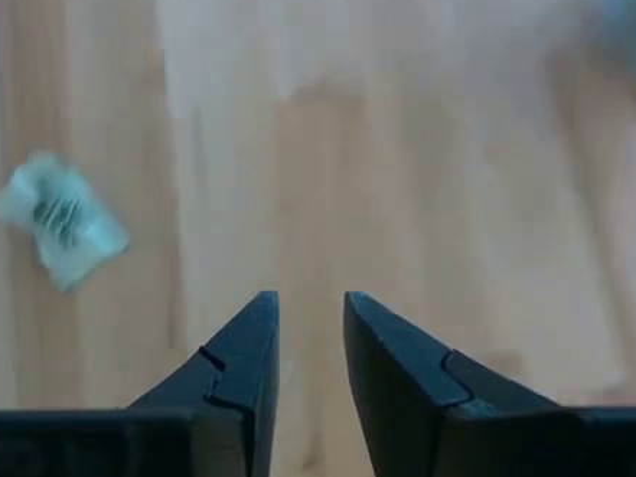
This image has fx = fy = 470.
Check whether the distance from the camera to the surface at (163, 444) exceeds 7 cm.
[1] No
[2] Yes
1
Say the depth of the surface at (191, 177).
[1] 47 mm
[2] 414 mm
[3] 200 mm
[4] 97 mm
3
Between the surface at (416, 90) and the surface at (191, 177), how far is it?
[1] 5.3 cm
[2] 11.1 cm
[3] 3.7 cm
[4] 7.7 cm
2
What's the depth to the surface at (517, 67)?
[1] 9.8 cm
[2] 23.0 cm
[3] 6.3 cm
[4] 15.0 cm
2
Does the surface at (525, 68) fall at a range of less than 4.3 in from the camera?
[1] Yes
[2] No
2
